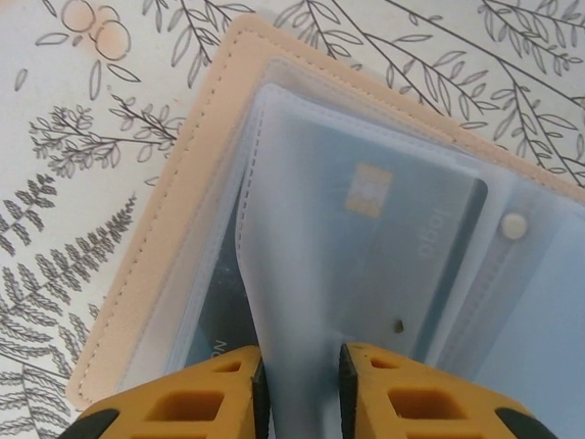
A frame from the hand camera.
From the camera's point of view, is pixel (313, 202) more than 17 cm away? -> No
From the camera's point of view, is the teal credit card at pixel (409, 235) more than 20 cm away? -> No
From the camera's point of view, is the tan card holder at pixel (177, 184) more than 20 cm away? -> No
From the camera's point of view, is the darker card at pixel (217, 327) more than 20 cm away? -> No
